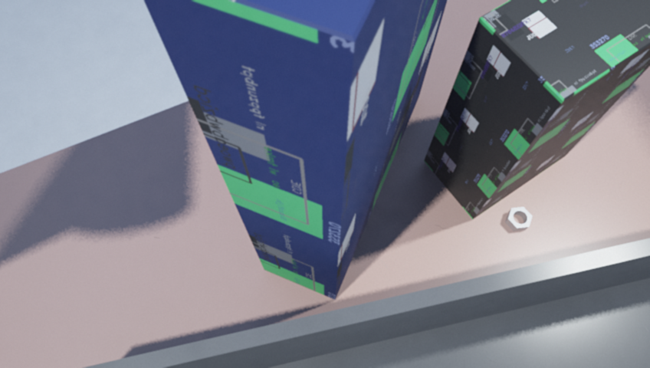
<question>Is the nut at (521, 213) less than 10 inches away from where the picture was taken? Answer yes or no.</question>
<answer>no</answer>
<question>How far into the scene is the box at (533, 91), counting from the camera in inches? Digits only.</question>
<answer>10.3</answer>
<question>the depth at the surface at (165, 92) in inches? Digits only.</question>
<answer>60.4</answer>
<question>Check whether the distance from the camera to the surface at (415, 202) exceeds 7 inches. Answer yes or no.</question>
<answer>yes</answer>
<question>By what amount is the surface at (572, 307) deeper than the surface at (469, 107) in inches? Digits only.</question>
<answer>2.0</answer>
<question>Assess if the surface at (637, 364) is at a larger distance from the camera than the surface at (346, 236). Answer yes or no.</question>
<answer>yes</answer>
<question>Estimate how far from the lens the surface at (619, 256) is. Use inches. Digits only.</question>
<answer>10.5</answer>
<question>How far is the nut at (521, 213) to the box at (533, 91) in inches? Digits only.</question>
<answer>6.3</answer>
